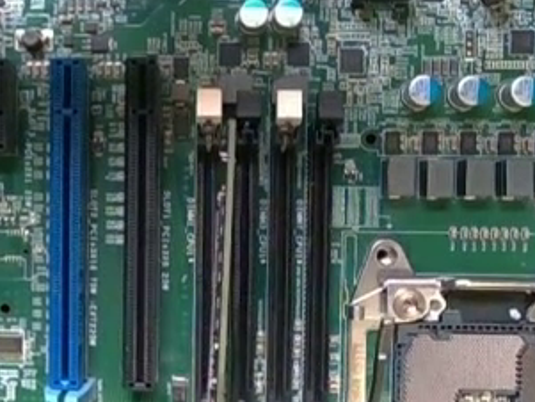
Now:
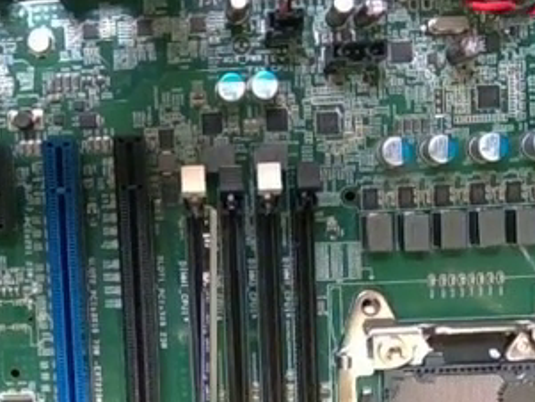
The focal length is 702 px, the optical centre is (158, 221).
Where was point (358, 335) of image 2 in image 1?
[371, 286]
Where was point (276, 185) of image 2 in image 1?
[296, 115]
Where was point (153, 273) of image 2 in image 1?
[159, 208]
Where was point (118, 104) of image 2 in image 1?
[132, 28]
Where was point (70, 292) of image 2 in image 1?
[70, 222]
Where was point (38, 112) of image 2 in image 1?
[47, 33]
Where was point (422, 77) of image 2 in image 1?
[453, 17]
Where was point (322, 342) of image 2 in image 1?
[334, 292]
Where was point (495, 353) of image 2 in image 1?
[515, 313]
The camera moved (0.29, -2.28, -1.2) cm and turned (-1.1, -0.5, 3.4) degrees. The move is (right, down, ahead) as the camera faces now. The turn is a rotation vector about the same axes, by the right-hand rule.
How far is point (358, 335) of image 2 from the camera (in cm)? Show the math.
Match in image 1: (371, 286)
Lens distortion: small
With the camera's turn undone = (371, 286) rotated by (1.1, 0.5, -3.4) degrees = (380, 260)
Shift in y = 260 - 335 = -75 px
Pixels from centre = 260 - 221 = 39 px
Depth = (focal length × move down - pixels from centre × move ahead) / shift = (702 × (-2.28) - 39 × (-1.2)) / (-75) = (-1600.56 - (-46.8)) / (-75) = -1553.76 / (-75) = 20.7 cm
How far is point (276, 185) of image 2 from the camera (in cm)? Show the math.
Match in image 1: (296, 115)
Lens distortion: small
With the camera's turn undone = (296, 115) rotated by (1.1, 0.5, -3.4) degrees = (296, 93)
Shift in y = 93 - 185 = -92 px
Pixels from centre = 93 - 221 = -128 px
Depth = (focal length × move down - pixels from centre × move ahead) / shift = (702 × (-2.28) - (-128) × (-1.2)) / (-92) = (-1600.56 - 153.6) / (-92) = -1754.16 / (-92) = 19.1 cm
